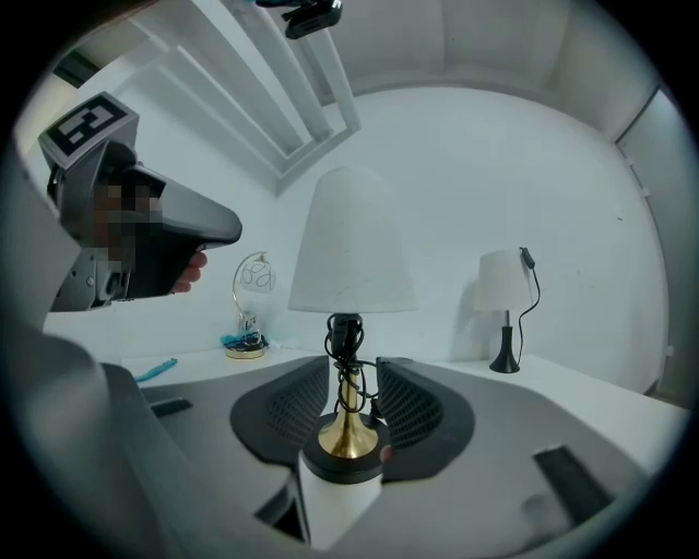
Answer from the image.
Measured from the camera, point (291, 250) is 81.5 centimetres away.
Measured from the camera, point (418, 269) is 61.3 centimetres away.
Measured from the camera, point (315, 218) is 17.3 centimetres away.
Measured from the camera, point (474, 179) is 58.9 centimetres away.
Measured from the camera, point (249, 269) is 54.6 centimetres away.
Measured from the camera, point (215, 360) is 42.9 centimetres away.
